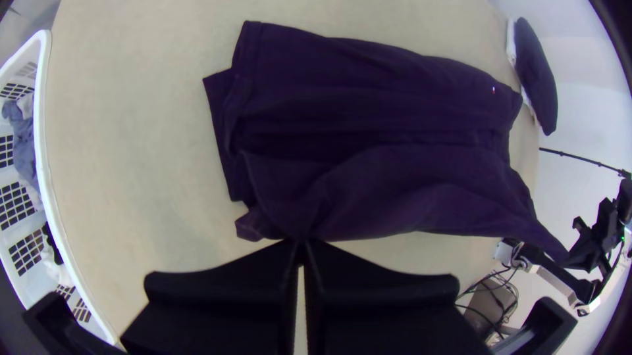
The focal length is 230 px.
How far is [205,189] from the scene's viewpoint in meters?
0.226

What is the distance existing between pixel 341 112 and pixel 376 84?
62 millimetres

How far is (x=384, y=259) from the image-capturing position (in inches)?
12.18

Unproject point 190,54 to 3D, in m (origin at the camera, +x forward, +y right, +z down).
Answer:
(0.190, -0.114, -0.133)

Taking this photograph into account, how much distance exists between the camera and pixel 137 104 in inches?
7.34

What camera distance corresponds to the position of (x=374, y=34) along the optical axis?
233 millimetres

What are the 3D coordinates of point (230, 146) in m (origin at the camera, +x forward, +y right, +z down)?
(0.218, -0.070, -0.036)

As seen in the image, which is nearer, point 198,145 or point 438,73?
point 198,145

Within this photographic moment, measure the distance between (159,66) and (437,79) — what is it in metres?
0.347

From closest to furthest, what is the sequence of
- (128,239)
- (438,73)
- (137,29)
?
1. (137,29)
2. (128,239)
3. (438,73)

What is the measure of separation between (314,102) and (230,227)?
161 millimetres

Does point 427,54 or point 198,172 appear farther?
point 427,54

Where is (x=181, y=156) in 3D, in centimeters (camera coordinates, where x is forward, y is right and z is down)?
(21.2, -12.3, -2.6)

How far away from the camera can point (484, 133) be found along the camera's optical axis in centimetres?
28.8

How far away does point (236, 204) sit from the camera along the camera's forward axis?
0.237 metres

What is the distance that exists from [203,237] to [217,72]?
7.07 inches

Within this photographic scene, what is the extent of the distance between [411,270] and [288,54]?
14.55 inches

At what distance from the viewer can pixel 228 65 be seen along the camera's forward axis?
8.02 inches

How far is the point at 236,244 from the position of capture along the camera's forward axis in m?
0.247

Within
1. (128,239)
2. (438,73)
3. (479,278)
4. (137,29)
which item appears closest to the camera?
(137,29)

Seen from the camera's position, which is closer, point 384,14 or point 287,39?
point 287,39

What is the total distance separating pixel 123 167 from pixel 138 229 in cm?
7.4

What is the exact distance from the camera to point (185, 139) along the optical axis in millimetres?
210
